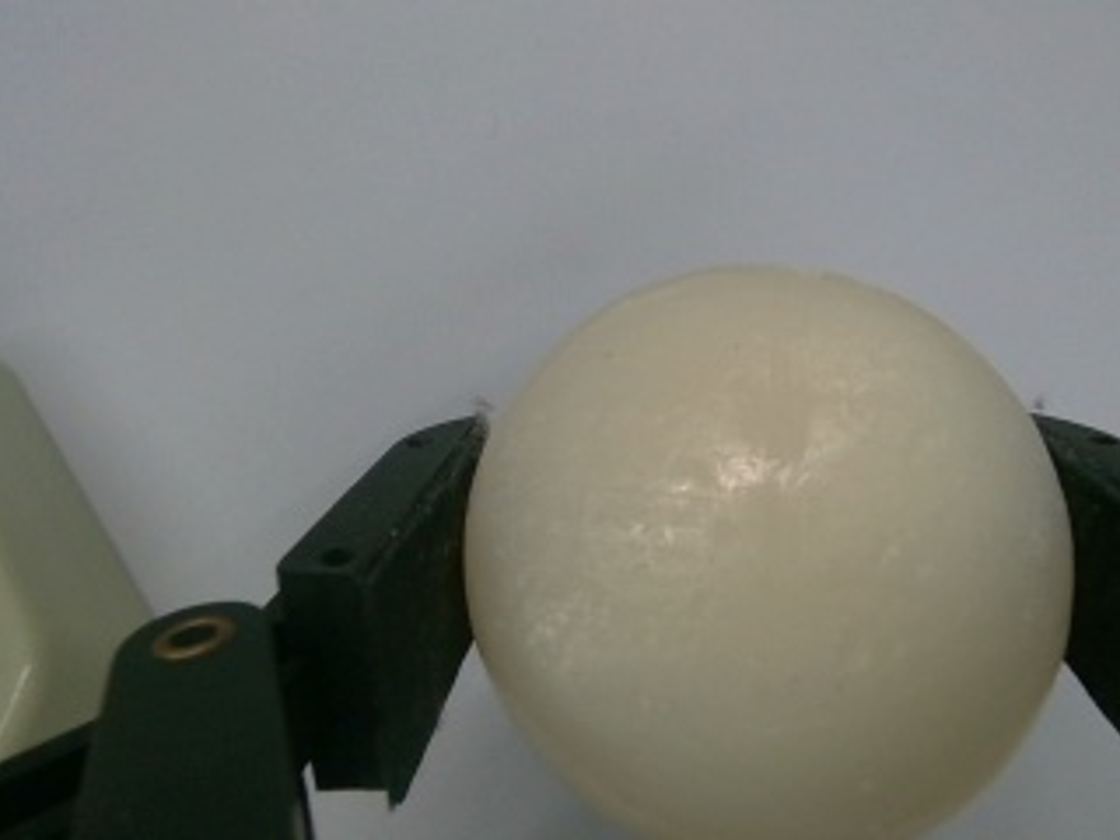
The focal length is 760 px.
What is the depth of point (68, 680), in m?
0.12
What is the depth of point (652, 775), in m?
0.07
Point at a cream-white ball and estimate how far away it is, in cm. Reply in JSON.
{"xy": [771, 561], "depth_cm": 7.0}
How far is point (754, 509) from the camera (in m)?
0.07
